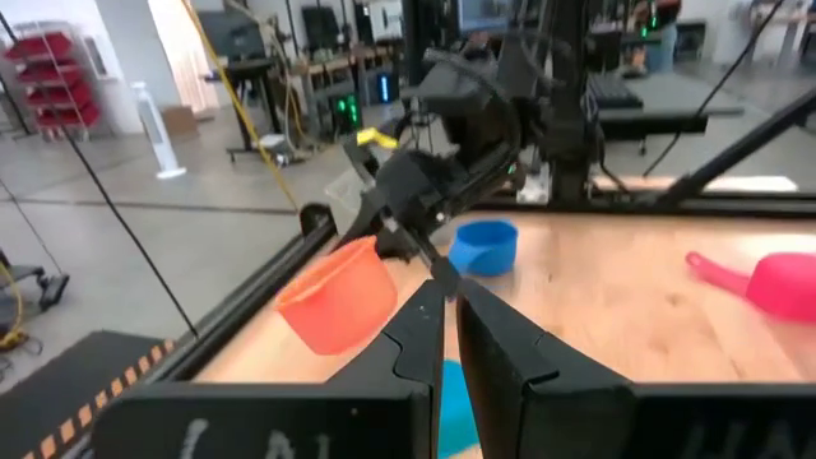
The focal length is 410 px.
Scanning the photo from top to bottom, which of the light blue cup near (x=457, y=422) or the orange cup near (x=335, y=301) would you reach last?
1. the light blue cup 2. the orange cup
1
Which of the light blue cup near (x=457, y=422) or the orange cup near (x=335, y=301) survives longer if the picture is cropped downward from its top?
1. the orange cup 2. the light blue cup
2
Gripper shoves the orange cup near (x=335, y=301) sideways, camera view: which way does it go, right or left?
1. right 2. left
2
